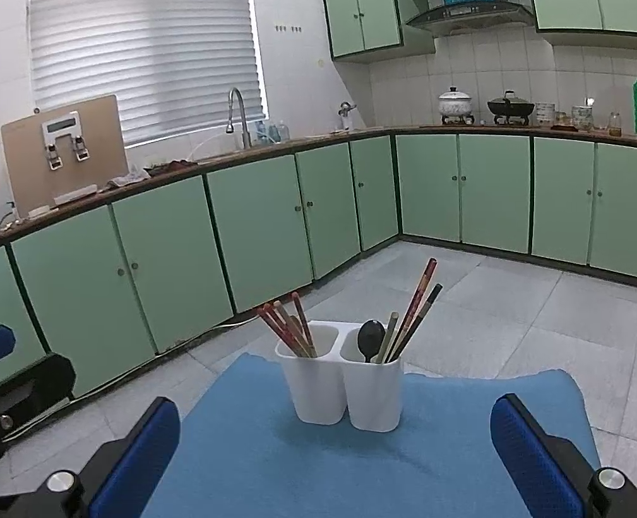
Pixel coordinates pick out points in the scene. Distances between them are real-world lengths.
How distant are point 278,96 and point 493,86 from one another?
1.482 m

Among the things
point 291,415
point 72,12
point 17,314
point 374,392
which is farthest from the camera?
point 72,12

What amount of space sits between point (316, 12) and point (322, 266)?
6.389ft

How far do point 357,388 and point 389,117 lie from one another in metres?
2.954

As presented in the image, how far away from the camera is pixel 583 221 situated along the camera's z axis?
1.722 m

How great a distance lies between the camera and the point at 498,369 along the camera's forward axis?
125.4 centimetres

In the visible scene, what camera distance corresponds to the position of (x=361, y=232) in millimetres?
2375

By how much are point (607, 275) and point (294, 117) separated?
2.207 m

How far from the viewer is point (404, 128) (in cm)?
241.5

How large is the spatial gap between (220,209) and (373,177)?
43.23 inches

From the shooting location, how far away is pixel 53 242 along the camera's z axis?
118.7 cm

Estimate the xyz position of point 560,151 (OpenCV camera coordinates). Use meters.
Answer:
(1.257, -0.591, 1.696)

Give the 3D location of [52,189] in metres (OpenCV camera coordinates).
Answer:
(-1.105, -0.305, 1.315)

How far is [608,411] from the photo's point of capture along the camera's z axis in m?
0.918

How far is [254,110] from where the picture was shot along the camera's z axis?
2.339 meters

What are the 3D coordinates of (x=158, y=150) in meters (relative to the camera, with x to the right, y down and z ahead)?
(-0.881, -0.603, 1.948)

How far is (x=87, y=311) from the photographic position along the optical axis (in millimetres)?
1312

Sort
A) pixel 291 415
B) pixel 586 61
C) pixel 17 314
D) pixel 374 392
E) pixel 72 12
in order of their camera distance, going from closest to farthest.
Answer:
1. pixel 374 392
2. pixel 291 415
3. pixel 17 314
4. pixel 72 12
5. pixel 586 61

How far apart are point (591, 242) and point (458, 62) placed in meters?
1.580

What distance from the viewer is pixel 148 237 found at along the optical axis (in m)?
1.462

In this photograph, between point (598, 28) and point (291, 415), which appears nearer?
point (291, 415)

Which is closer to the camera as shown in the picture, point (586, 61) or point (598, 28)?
point (598, 28)
